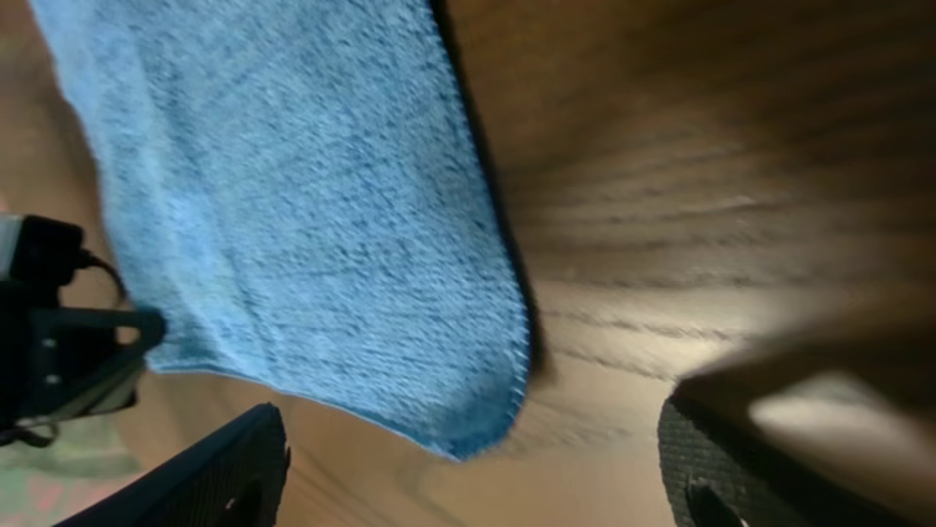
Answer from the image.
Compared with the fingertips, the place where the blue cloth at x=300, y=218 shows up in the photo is higher.
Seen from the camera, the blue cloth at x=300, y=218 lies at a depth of 16 centimeters.
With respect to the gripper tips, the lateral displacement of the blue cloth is 6 centimeters left.
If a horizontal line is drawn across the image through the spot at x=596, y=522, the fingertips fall above it.
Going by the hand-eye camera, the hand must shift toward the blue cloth up.
